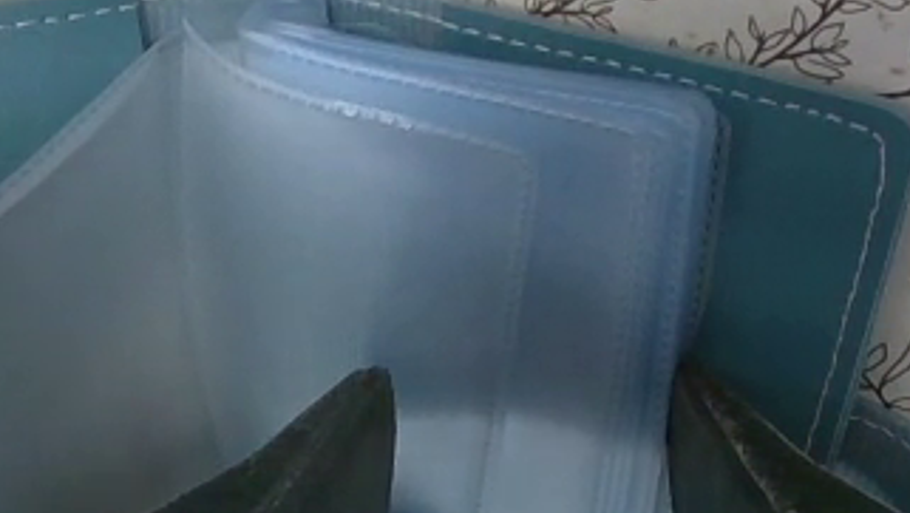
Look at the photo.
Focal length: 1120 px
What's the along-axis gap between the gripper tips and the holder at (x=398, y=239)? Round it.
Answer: 0.01 m.
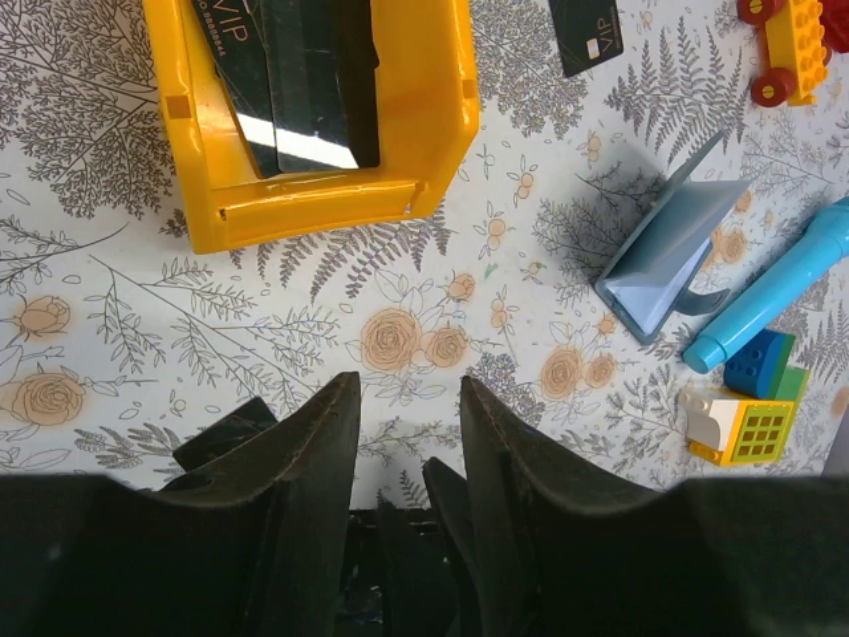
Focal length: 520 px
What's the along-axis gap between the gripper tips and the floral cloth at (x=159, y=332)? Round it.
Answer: 0.08 m.
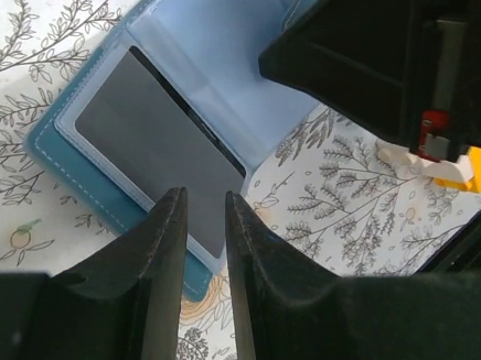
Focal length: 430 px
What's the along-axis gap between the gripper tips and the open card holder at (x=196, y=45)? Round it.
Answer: 0.08 m.
